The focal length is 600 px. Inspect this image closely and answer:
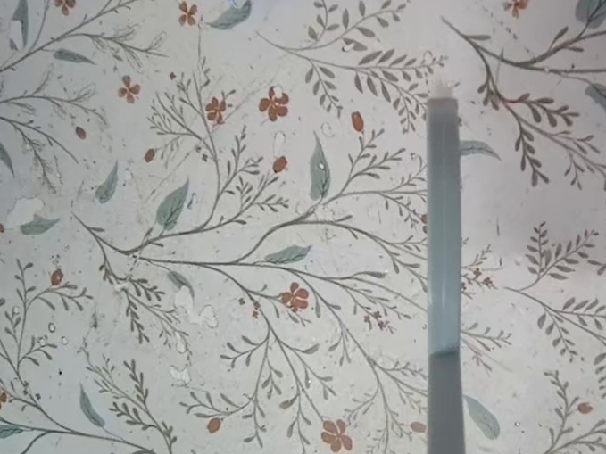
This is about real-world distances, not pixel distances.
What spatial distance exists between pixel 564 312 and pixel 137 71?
265mm

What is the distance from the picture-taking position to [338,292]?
1.052 ft

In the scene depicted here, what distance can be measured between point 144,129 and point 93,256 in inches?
3.17

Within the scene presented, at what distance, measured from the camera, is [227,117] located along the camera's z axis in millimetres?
349

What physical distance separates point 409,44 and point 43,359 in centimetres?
29.7

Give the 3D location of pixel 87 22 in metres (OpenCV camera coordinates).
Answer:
(-0.114, -0.107, 0.392)

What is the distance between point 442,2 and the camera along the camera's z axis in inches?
11.21

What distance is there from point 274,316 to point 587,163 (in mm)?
182

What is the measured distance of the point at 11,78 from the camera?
424 millimetres

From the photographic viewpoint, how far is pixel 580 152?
0.254m

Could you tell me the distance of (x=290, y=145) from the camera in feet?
1.084

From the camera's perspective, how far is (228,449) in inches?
14.28

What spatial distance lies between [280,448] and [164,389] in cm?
8.1

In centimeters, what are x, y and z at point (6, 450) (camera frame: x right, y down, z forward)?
(-18.7, 14.1, 45.2)

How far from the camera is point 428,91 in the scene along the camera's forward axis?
0.290m

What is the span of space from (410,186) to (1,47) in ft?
0.892

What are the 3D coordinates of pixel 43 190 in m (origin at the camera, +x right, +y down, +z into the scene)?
(-0.148, -0.018, 0.418)

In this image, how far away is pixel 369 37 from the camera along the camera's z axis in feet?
1.000
